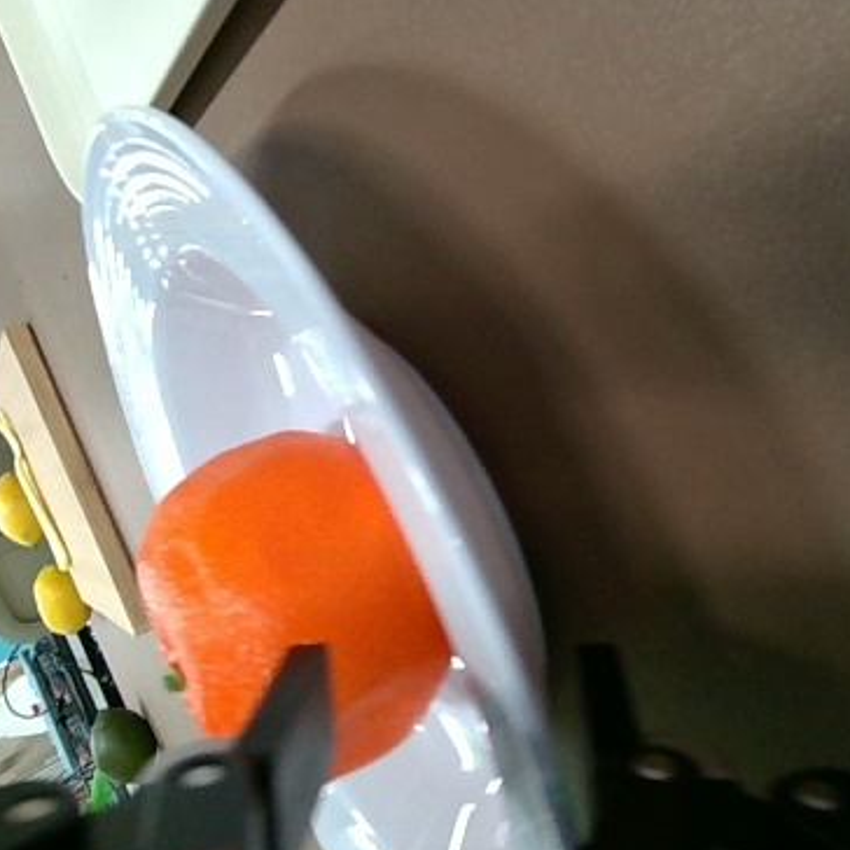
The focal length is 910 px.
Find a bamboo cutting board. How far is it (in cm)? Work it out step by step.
Pixel: (24, 388)
Edge pixels: (2, 338), (129, 631)
Apparent size = √((129 - 2)² + (631 - 338)²) = 319 px
Real size ≈ 23.6 cm
Distance = focal length × real size / apparent size = 910 × 23.6 / 319 = 67.3 cm
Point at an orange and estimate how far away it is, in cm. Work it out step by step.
Pixel: (274, 552)
Edge pixels: (217, 456), (364, 764)
Apparent size = √((364 - 217)² + (764 - 456)²) = 341 px
Real size ≈ 6.4 cm
Distance = focal length × real size / apparent size = 910 × 6.4 / 341 = 17.1 cm
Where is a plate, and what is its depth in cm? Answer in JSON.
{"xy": [232, 344], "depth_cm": 21.9}
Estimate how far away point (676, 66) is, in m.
0.11
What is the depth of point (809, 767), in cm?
13.6
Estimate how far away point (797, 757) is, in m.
0.14
